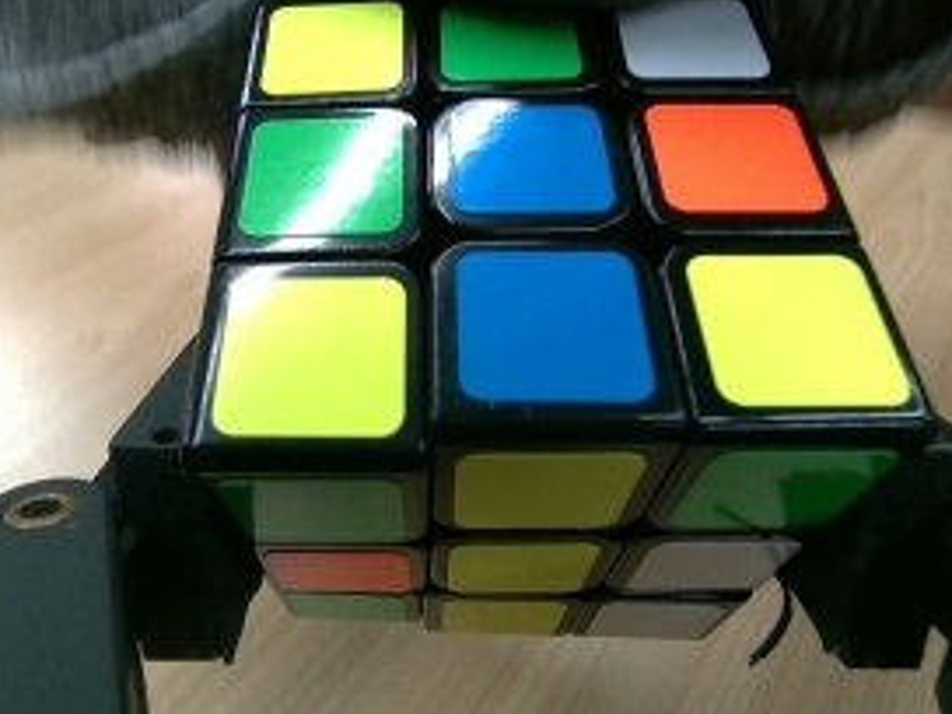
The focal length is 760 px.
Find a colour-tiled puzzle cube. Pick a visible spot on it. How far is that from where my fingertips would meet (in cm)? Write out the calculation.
Where the fingertips would meet: at (490, 367), depth ≈ 11.2 cm
Colour-tiled puzzle cube: at (554, 386), depth ≈ 6.6 cm
Ahead = object depth - fingertip depth = 6.6 - 11.2 = -4.6 cm
Right of the fingertips ≈ 0.2 cm
Down from the fingertips ≈ 0.1 cm
Distance = √(ahead² + right² + down²) = √((-4.6)² + 0.2² + 0.1²) = 4.6 cm
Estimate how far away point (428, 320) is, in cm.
7.1
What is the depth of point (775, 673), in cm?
17.1
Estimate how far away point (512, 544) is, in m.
0.08
